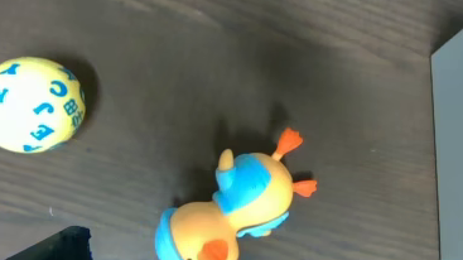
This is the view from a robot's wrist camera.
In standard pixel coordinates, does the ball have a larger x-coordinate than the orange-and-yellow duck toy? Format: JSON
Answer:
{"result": "no"}
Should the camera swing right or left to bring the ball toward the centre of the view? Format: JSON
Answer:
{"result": "left"}
